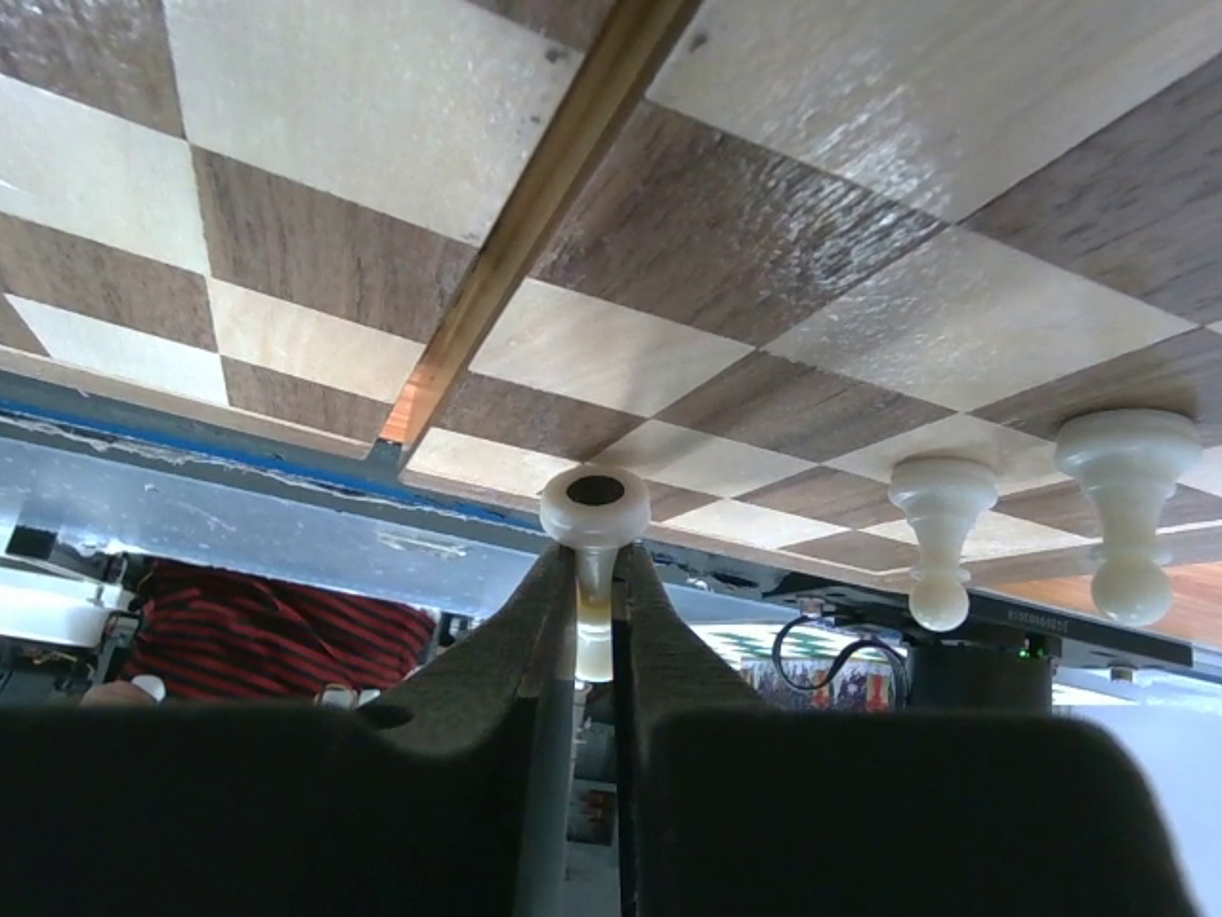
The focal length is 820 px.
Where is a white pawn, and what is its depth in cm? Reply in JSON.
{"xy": [1125, 449], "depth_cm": 9.6}
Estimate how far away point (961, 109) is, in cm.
5.5
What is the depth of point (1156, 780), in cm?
60.5
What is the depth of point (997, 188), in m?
0.062
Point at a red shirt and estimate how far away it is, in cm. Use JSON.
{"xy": [249, 639], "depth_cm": 103.6}
